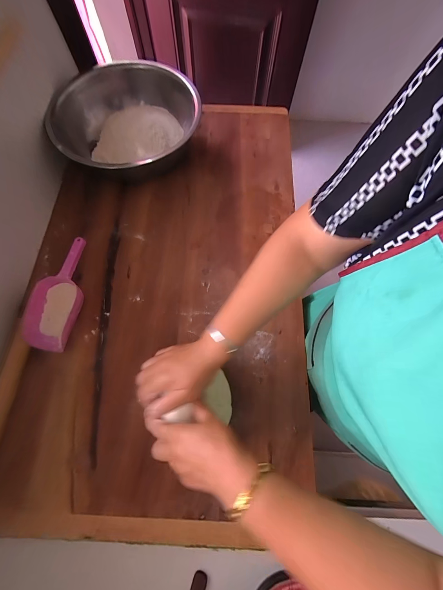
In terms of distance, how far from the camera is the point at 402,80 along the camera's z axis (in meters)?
1.60

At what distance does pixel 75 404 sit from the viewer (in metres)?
0.45

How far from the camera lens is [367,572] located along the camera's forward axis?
19.9cm

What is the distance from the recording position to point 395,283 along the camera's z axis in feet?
0.57

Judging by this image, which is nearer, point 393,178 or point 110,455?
point 393,178

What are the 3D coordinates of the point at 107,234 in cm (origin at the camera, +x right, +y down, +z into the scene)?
(-28.1, -14.9, 58.9)

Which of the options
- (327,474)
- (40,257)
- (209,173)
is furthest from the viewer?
(327,474)

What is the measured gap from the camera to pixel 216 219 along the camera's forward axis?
57.9 centimetres

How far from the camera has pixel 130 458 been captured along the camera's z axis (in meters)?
0.41

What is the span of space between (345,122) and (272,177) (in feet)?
5.75

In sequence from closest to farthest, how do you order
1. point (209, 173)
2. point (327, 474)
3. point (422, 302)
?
point (422, 302) → point (209, 173) → point (327, 474)

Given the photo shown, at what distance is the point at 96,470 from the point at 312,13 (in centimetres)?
191.9

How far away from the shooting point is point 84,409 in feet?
1.47

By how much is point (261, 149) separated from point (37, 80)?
689 millimetres

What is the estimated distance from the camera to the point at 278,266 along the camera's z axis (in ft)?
0.97

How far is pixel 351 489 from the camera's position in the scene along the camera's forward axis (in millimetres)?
716

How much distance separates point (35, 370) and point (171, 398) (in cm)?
34.2

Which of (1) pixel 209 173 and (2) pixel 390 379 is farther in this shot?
(1) pixel 209 173

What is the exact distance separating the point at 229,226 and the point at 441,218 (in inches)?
18.24

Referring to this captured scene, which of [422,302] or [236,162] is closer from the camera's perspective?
[422,302]

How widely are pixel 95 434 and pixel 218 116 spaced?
87.4 centimetres

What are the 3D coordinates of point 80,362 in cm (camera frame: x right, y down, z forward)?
(-28.3, 13.5, 47.9)

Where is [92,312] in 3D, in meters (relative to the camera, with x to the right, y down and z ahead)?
(-0.274, 0.036, 0.509)
